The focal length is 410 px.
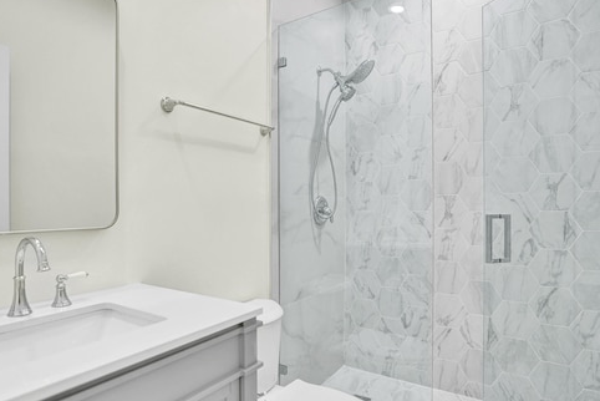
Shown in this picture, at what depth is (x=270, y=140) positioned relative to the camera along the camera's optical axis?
6.87ft

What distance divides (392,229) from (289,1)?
132cm

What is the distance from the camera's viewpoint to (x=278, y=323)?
1.67 metres

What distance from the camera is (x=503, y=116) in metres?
1.99

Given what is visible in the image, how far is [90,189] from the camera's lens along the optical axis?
1.18 m

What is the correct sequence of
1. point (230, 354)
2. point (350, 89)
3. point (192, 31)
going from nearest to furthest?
point (230, 354)
point (192, 31)
point (350, 89)

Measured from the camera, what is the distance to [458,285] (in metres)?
2.52

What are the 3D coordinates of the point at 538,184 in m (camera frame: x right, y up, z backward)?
(0.99, 0.06, -1.83)

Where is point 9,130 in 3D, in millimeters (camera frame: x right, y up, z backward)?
(-747, 181, -998)

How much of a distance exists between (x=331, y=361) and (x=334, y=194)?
34.5 inches

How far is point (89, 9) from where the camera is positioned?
1.19 metres

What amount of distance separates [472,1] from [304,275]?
186cm

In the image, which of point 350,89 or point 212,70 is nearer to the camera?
point 212,70

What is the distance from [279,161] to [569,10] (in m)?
1.34

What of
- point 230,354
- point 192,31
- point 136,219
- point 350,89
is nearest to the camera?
point 230,354

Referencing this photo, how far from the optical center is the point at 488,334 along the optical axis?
6.79 feet

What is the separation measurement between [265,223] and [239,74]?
719mm

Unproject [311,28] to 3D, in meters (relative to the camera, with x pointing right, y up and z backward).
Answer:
(0.05, 0.89, -2.18)

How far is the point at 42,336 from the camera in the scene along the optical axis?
3.08ft

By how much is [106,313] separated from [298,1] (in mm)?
1940

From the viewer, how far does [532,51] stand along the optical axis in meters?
1.87

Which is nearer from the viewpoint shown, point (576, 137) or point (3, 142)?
point (3, 142)

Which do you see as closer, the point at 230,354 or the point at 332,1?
the point at 230,354
